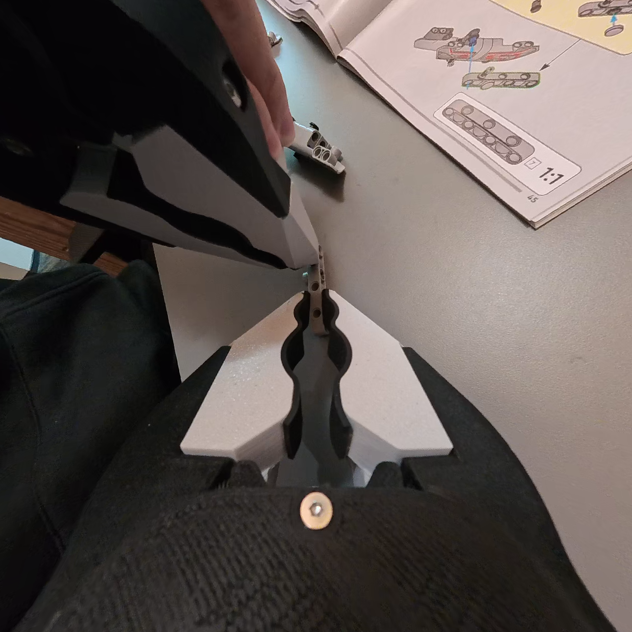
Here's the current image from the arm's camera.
### What's the distance to the point at (315, 446) from the camera position?
1) 7 centimetres 2) 29 centimetres 3) 14 centimetres
3)

### Identify whichever of the dark sleeve at (58, 381) and the open instruction booklet at (468, 95) lies farther from the camera.
1) the open instruction booklet 2) the dark sleeve
2)

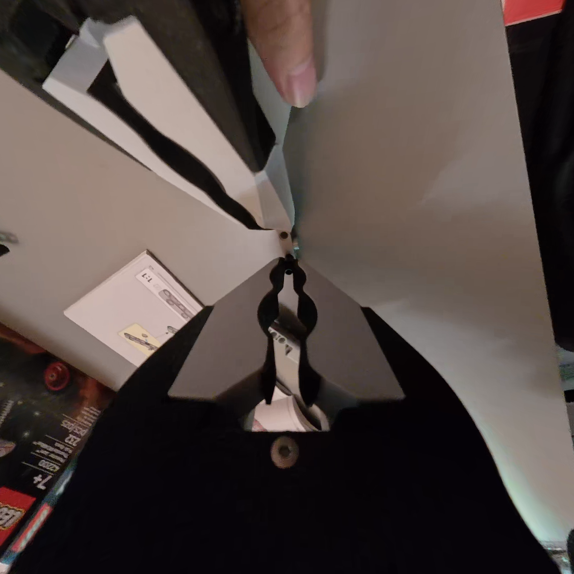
### What's the distance to the point at (428, 101) from the camera position?
1) 5 centimetres 2) 11 centimetres
2)

### Identify whichever of the point at (87, 199) and the point at (520, 486) lies farther from the camera.
1) the point at (87, 199) 2) the point at (520, 486)
2)

